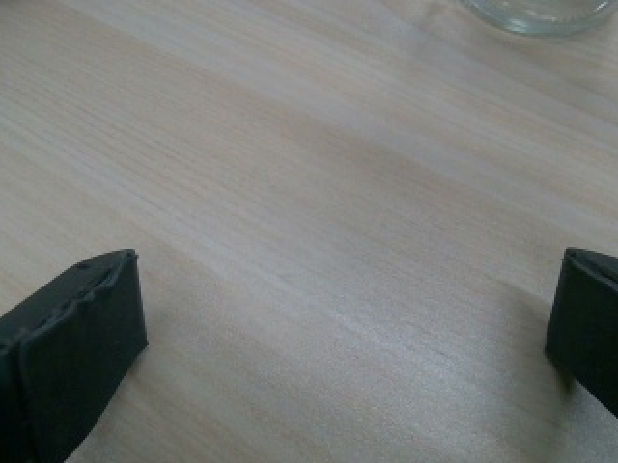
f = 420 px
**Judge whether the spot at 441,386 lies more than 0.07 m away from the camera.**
Yes.

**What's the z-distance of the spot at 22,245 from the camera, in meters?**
Depth: 0.112 m.

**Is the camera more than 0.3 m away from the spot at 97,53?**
No.

